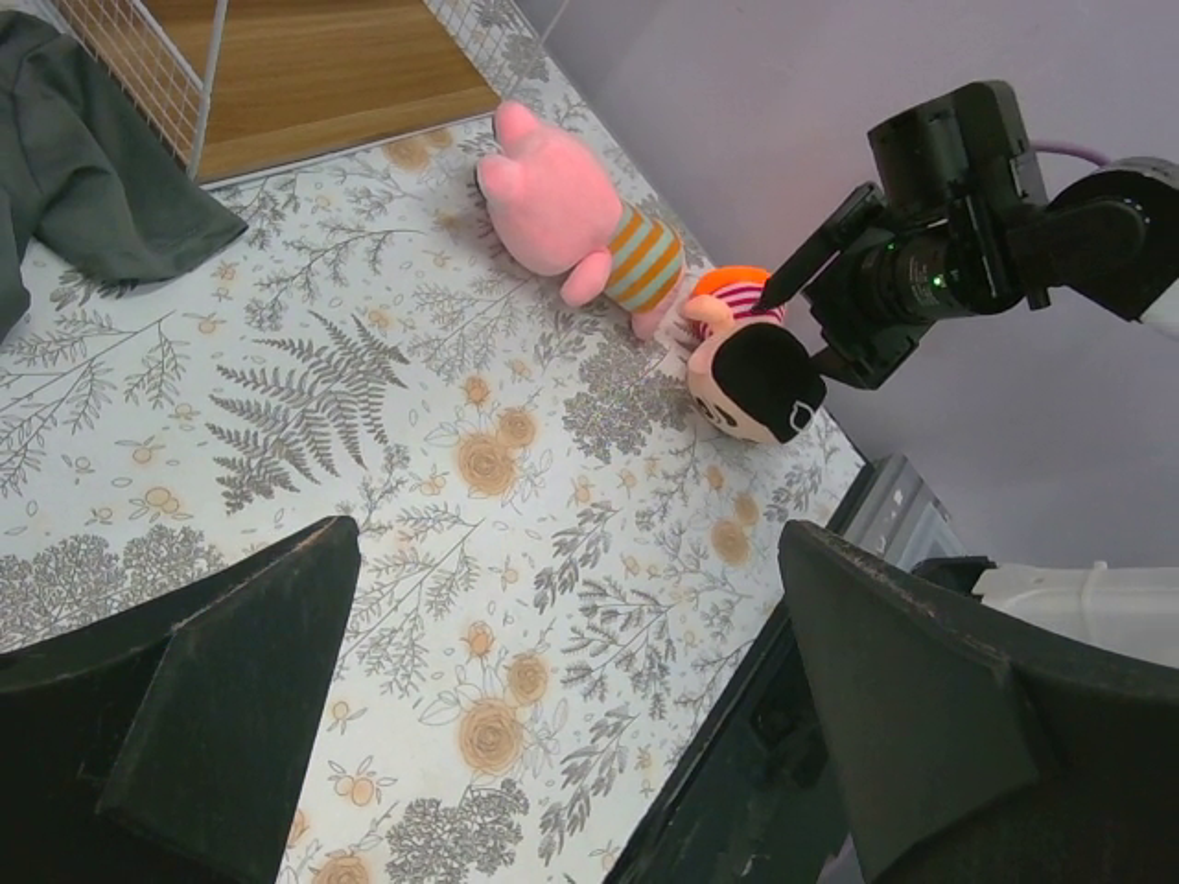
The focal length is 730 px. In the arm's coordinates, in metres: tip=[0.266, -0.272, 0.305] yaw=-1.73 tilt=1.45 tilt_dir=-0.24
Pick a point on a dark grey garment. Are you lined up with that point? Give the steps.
Dark grey garment: pixel (93, 185)
Where the gripper would land if it went straight down: (259, 733)
Error right in the picture ≈ -0.154 m
Error up in the picture ≈ 0.256 m
Picture right, in the arm's axes = (cos(yaw), sin(yaw)) = (cos(-1.73), sin(-1.73)) = (-0.159, -0.987)
Picture up, in the arm's axes = (-sin(yaw), cos(yaw)) = (0.987, -0.159)
Move = error right × picture right + error up × picture up = -0.154 × (-0.159, -0.987) + 0.256 × (0.987, -0.159) = (0.277, 0.111) m
Target = tip + move = (0.266, -0.272) + (0.277, 0.111) = (0.543, -0.161) m
Length of the move = √(0.277² + 0.111²) = 0.298 m
Lined up (within 0.02 m)? 0.298 ≥ 0.02, so no
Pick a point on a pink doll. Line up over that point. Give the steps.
Pink doll: pixel (562, 220)
Where the gripper would land if it went straight down: (259, 733)
Error right in the picture ≈ 0.117 m
Error up in the picture ≈ 0.356 m
Picture right, in the arm's axes = (cos(yaw), sin(yaw)) = (cos(-1.73), sin(-1.73)) = (-0.159, -0.987)
Picture up, in the arm's axes = (-sin(yaw), cos(yaw)) = (0.987, -0.159)
Move = error right × picture right + error up × picture up = 0.117 × (-0.159, -0.987) + 0.356 × (0.987, -0.159) = (0.333, -0.172) m
Target = tip + move = (0.266, -0.272) + (0.333, -0.172) = (0.599, -0.444) m
Length of the move = √(0.333² + (-0.172)²) = 0.375 m
Lined up already (within 0.02 m)? 0.375 ≥ 0.02, so no
